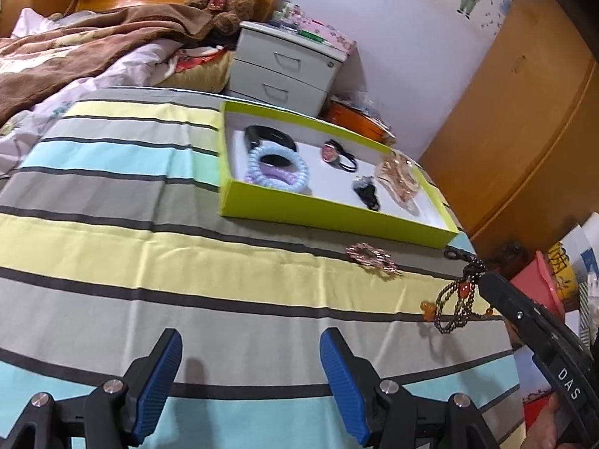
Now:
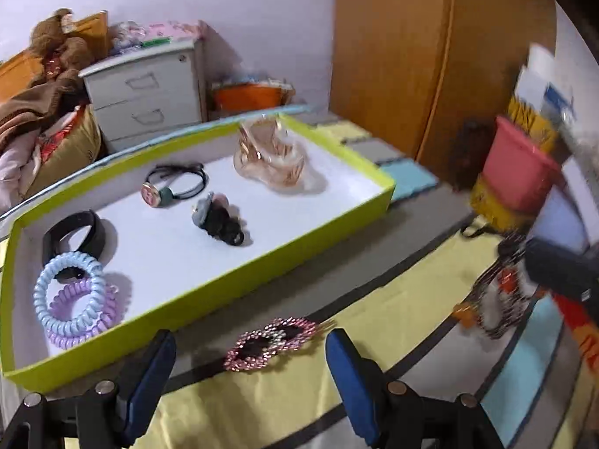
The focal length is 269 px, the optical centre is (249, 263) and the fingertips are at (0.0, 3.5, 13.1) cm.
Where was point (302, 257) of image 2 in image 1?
[395, 237]
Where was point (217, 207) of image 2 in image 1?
[372, 185]
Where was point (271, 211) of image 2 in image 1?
[390, 206]
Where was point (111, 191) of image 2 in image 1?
[301, 134]
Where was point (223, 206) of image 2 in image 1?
[374, 187]
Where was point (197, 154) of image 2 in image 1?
[357, 149]
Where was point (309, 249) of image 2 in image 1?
[400, 235]
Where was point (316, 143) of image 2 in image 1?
[425, 189]
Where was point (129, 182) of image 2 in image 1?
[314, 137]
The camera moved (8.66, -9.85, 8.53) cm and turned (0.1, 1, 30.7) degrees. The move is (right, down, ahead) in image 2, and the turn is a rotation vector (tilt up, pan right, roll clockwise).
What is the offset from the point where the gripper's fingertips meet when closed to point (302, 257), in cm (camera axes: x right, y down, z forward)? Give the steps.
In image 1: (395, 237)
Lens distortion: too large to triangulate
Depth: about 15.7 cm
Right of the camera = (x - centre x) * depth / focal length = (302 - 249) * 15.7 / 269 = 3.1 cm
Down from the camera = (y - centre y) * depth / focal length = (257 - 263) * 15.7 / 269 = -0.4 cm
From the fingertips = (right, down, depth) - fingertips = (3.1, -0.4, 15.7) - (0.0, 3.5, 13.1) = (3.1, -3.9, 2.6) cm
Would closing now pinch that exact spot? no
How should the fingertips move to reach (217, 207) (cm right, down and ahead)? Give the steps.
In image 1: (372, 185)
Lens distortion: too large to triangulate
Depth: about 17.2 cm
Right of the camera = (x - centre x) * depth / focal length = (217 - 249) * 17.2 / 269 = -2.0 cm
Down from the camera = (y - centre y) * depth / focal length = (207 - 263) * 17.2 / 269 = -3.6 cm
From the fingertips = (right, down, depth) - fingertips = (-2.0, -3.6, 17.2) - (0.0, 3.5, 13.1) = (-2.0, -7.1, 4.1) cm
Would closing now pinch that exact spot? no
